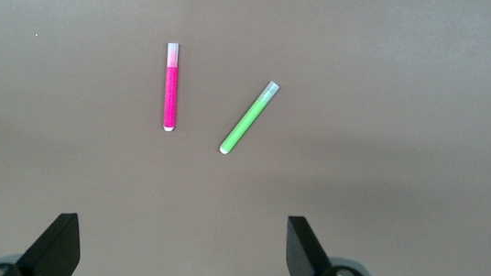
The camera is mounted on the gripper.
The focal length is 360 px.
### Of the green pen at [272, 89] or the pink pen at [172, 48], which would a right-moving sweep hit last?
The green pen.

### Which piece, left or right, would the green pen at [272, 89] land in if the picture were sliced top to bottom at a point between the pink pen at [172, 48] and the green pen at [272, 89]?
Right.

